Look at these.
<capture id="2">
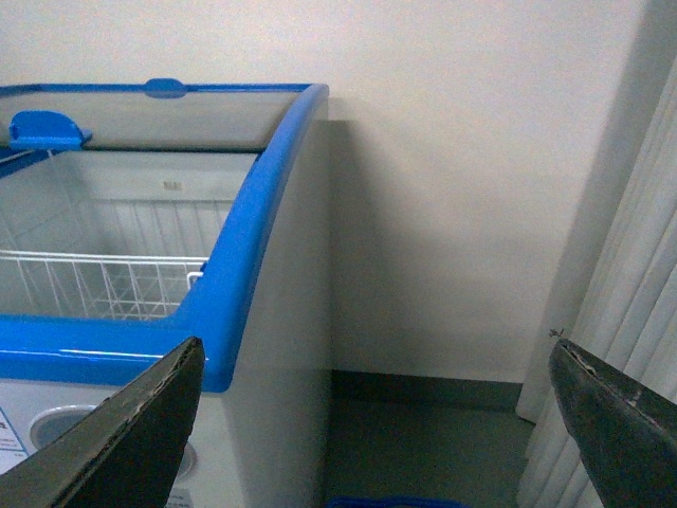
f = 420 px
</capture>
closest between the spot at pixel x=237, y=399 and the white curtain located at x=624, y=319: The spot at pixel x=237, y=399
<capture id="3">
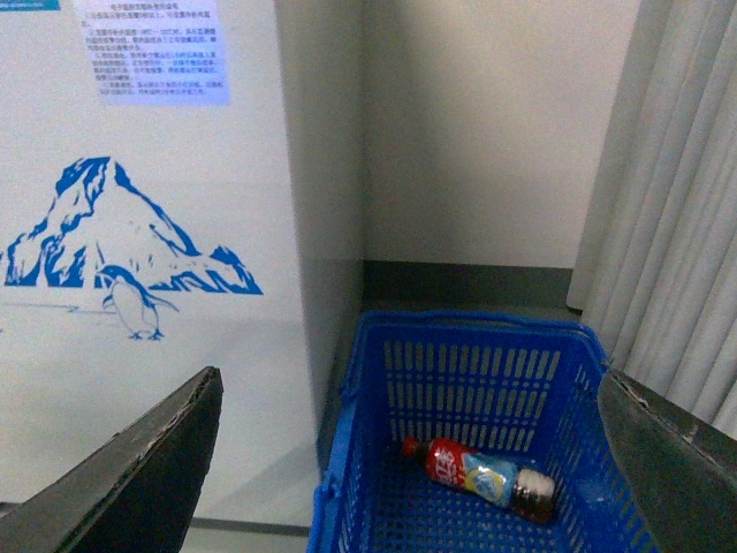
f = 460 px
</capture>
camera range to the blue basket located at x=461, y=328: 0.637 m
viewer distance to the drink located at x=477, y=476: 0.642 m
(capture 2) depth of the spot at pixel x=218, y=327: 0.236 m
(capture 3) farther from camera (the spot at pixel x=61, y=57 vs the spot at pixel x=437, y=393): The spot at pixel x=437, y=393
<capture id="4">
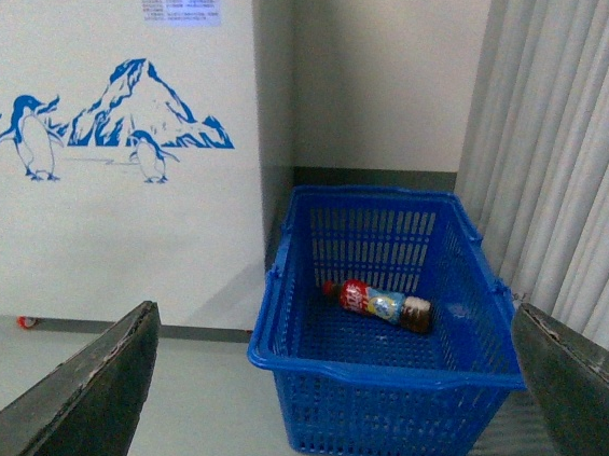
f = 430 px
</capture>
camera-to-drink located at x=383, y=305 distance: 0.845 m
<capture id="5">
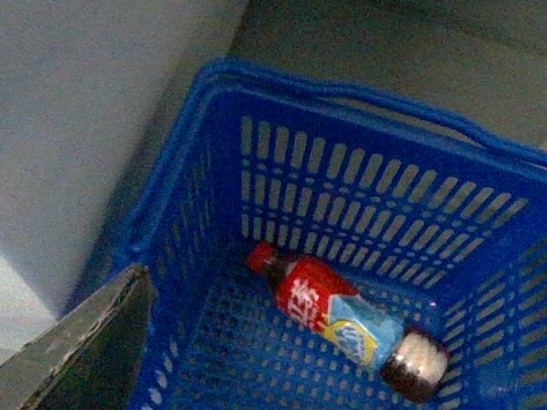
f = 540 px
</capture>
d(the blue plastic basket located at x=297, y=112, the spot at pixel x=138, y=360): 0.332 m
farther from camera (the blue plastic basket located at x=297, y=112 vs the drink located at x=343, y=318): The drink
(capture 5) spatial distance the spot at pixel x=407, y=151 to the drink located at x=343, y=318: 0.202 m
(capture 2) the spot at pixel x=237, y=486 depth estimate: 0.285 m
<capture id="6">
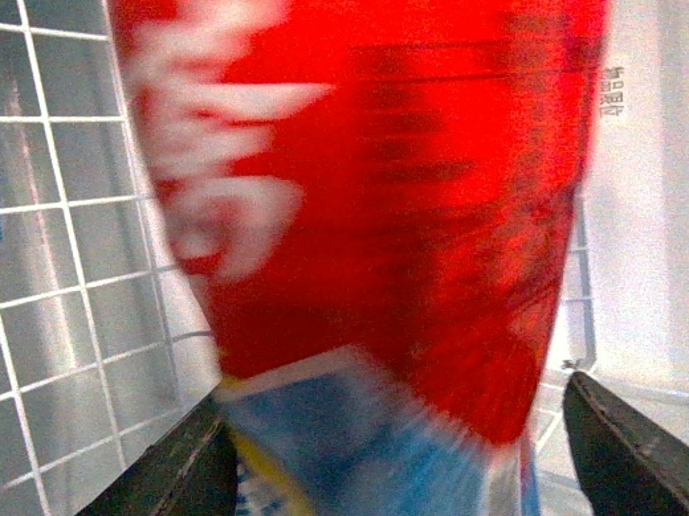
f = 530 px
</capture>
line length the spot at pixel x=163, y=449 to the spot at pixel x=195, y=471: 0.006 m
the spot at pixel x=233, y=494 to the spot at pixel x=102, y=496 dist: 0.019 m
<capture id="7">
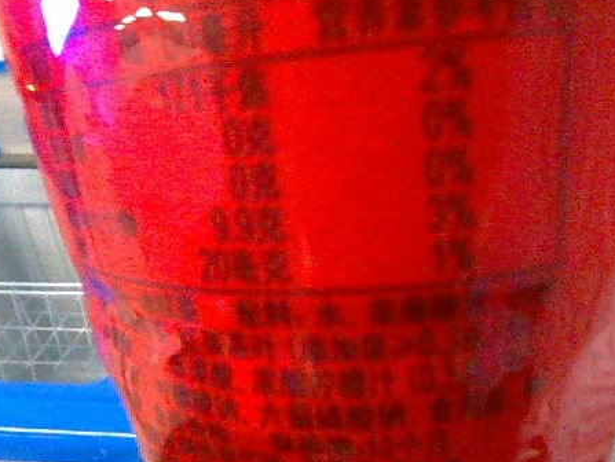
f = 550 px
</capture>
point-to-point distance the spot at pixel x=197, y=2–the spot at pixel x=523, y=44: 0.028 m
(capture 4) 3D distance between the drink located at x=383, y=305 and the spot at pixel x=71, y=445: 0.808 m
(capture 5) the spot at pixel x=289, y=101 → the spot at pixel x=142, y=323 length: 0.325 m
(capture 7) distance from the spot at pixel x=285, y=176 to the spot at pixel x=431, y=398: 0.025 m
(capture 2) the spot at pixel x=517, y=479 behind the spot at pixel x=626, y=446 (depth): 0.837 m
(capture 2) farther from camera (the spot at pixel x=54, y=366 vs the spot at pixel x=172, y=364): The spot at pixel x=54, y=366
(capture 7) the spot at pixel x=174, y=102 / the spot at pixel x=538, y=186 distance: 0.034 m
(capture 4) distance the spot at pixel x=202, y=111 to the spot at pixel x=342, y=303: 0.485 m
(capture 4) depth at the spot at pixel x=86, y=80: 0.564 m
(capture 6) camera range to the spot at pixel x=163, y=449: 0.077 m
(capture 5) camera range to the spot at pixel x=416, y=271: 0.589 m
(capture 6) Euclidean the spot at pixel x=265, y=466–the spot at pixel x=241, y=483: 0.006 m
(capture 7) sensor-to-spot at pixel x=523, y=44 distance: 0.048 m
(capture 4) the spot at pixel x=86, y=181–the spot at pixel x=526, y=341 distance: 0.670 m
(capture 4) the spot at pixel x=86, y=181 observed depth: 0.640 m
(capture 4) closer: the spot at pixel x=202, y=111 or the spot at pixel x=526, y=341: The spot at pixel x=526, y=341
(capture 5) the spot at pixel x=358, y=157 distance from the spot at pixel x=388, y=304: 0.218 m
